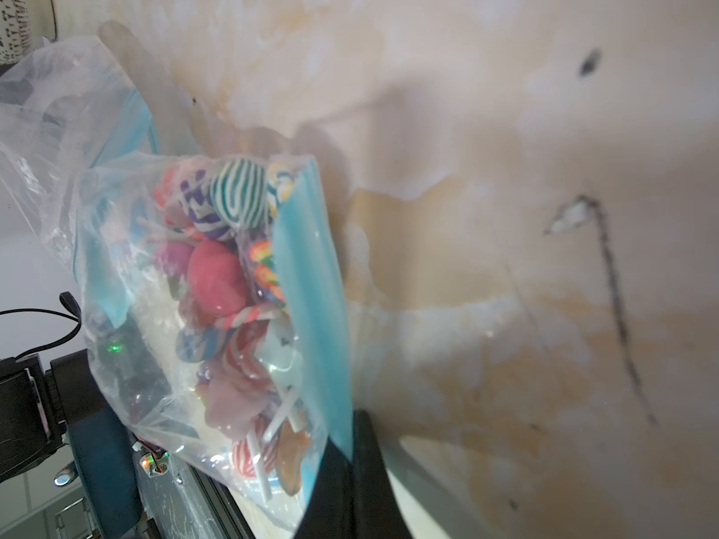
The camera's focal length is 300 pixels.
In camera coordinates, the spot at pixel [244, 434] has a depth of 11.0 cm.
From the viewpoint of this photo, the spot at pixel [690, 143] is 4.0 cm away.
The additional distance from the camera to the spot at pixel [221, 85], beyond the spot at pixel [430, 485], is 2.3 cm.
